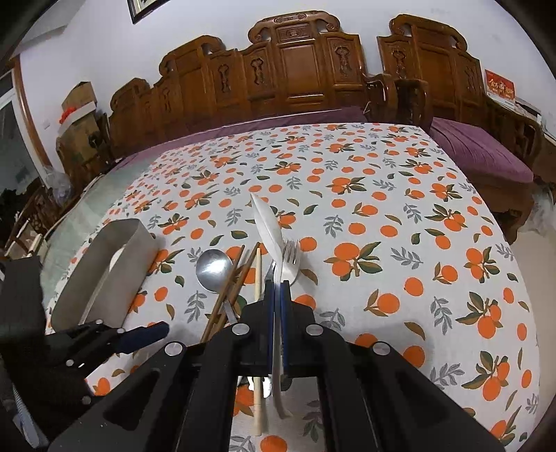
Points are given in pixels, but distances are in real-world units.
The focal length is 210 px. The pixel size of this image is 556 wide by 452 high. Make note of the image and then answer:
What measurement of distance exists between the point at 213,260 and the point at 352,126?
485 millimetres

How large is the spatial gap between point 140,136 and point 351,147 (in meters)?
1.724

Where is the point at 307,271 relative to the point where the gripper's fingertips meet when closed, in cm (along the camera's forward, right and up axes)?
(8.6, 3.0, -0.1)

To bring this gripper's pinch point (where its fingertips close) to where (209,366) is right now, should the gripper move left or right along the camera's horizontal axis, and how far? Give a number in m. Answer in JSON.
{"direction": "left", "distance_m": 0.023}

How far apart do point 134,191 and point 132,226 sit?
29.1 cm

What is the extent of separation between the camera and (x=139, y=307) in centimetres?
21.8

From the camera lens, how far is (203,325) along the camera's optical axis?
19.1 cm

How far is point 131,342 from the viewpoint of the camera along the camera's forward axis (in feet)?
0.437

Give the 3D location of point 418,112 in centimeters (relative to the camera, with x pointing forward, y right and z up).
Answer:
(52.6, 49.0, 42.1)

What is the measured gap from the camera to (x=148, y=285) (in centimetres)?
24.2

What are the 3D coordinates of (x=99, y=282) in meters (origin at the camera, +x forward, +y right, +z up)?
(0.263, -0.300, -0.080)

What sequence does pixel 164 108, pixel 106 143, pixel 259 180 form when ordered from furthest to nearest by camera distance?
1. pixel 106 143
2. pixel 164 108
3. pixel 259 180

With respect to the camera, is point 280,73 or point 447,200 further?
point 280,73

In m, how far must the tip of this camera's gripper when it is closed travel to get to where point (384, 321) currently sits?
0.105

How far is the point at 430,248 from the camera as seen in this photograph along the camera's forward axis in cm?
19.6

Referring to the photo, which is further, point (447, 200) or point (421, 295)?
point (447, 200)

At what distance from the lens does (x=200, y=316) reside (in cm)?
19.9

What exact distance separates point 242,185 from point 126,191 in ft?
1.365

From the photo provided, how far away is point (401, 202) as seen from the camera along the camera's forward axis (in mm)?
255

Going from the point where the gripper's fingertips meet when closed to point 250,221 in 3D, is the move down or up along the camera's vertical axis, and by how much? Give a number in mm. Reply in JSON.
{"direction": "up", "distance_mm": 55}

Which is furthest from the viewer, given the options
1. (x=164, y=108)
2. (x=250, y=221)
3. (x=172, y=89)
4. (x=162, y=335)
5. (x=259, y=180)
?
(x=164, y=108)

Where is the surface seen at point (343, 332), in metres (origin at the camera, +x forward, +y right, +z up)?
(0.162, 0.056, -0.083)

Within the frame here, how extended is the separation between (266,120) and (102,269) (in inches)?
40.83

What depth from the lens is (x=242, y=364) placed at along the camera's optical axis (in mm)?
65

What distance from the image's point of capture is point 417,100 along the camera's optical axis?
0.489m

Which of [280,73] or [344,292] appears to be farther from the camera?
[280,73]

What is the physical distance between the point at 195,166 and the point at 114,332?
436 millimetres
